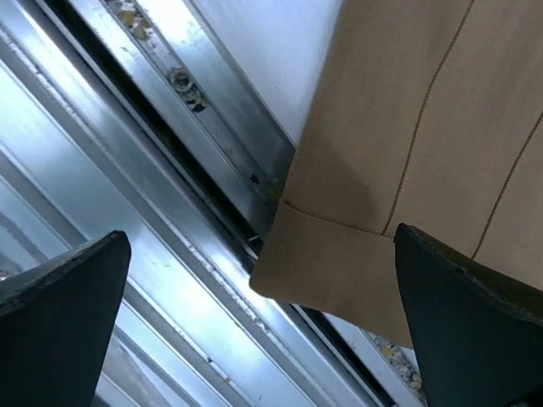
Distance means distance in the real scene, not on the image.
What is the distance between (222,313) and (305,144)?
0.260ft

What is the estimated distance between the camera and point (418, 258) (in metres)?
0.126

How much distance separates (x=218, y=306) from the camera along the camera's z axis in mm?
193

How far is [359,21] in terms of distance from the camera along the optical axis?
153mm

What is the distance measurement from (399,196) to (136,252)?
0.341ft

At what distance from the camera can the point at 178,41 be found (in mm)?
154

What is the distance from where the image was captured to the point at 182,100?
0.162m

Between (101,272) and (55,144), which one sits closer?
(101,272)

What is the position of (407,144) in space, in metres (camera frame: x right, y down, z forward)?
(0.051, -0.022, 0.171)

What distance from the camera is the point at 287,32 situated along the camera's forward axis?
0.155 meters

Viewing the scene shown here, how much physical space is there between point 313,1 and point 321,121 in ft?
0.133

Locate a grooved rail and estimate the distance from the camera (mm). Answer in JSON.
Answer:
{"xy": [135, 130], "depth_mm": 165}

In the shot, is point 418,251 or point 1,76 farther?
point 1,76

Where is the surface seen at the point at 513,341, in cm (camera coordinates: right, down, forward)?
(4.0, 2.3, 7.7)

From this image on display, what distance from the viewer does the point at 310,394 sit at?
0.213m

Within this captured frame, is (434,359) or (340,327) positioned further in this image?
(340,327)

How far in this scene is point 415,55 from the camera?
15.9cm

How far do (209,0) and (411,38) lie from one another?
0.229 feet
